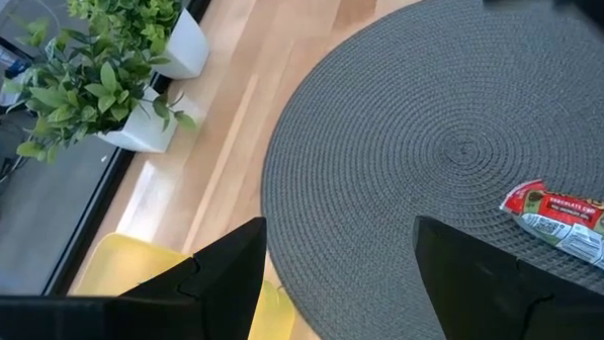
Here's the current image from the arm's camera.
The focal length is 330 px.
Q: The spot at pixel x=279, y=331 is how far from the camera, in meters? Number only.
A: 0.247
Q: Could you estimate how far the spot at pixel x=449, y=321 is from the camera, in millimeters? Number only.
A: 78
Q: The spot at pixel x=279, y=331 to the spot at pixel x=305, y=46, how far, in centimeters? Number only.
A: 31.4
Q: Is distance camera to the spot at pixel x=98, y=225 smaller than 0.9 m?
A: yes
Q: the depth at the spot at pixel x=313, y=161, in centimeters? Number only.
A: 32.0
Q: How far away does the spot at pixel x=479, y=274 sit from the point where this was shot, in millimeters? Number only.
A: 66
